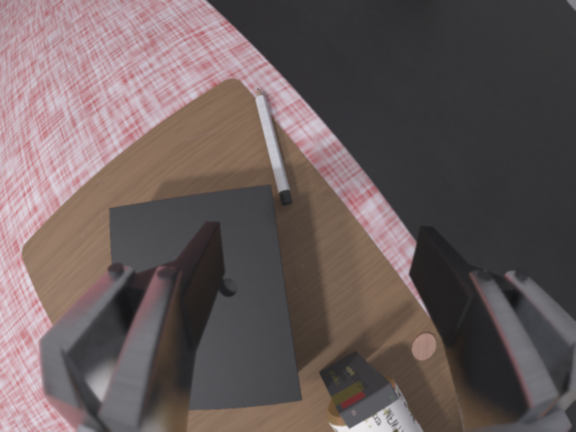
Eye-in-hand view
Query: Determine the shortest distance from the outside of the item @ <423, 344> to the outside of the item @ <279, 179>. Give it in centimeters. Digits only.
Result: 14.5
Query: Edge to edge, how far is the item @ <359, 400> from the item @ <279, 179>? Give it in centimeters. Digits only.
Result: 12.0
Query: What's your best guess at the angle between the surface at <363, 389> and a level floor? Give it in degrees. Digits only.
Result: 90
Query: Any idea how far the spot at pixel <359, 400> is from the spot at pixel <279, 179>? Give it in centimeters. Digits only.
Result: 15.5
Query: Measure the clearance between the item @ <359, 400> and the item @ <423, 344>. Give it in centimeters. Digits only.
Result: 4.2
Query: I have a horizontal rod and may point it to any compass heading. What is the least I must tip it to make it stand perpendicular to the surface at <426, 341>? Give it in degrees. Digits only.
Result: 90
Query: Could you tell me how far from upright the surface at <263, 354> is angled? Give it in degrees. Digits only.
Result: 90
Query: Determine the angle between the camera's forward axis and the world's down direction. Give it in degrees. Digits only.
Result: 11
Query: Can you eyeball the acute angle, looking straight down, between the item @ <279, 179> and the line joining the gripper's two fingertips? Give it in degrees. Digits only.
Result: 74
